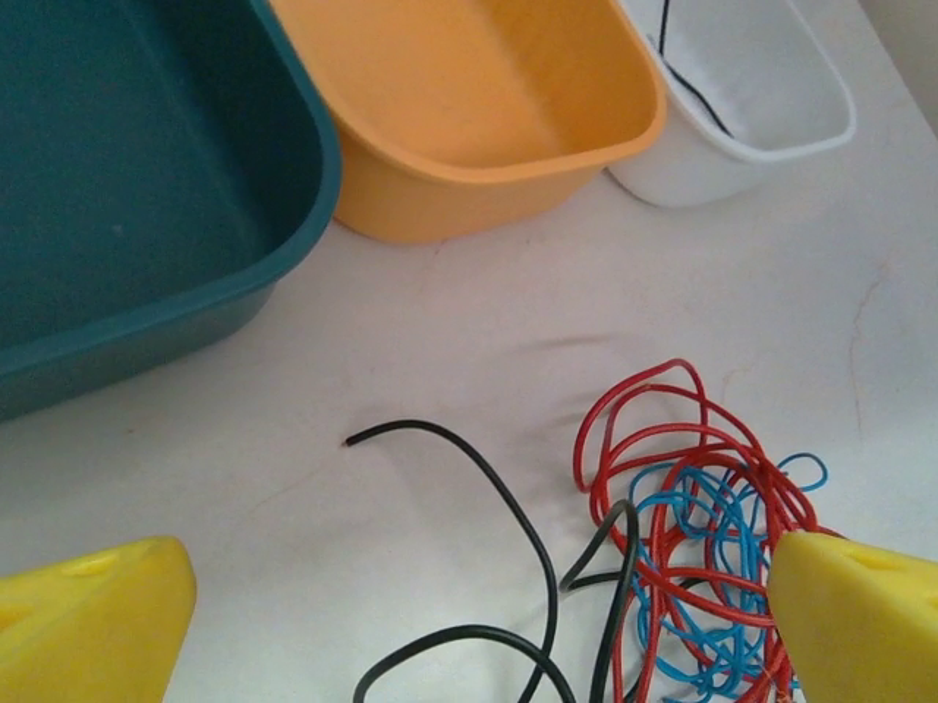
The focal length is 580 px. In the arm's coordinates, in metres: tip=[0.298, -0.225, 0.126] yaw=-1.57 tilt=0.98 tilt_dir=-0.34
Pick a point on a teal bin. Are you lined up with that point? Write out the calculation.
Teal bin: pixel (132, 191)
Spot straight below the gripper: (328, 596)
Offset right in the image ≈ -0.083 m
Offset up in the image ≈ 0.129 m
Image right, in the arm's axes = (cos(yaw), sin(yaw)) = (cos(-1.57), sin(-1.57)) = (0.001, -1.000)
Image up, in the arm's axes = (-sin(yaw), cos(yaw)) = (1.000, 0.001)
Move = offset right · image right + offset up · image up = -0.083 · (0.001, -1.000) + 0.129 · (1.000, 0.001) = (0.129, 0.083) m
Target = tip + move = (0.298, -0.225) + (0.129, 0.083) = (0.427, -0.142) m
Distance to move = √(0.129² + 0.083²) = 0.153 m
Lined up (within 0.02 m)? 0.153 ≥ 0.02, so no
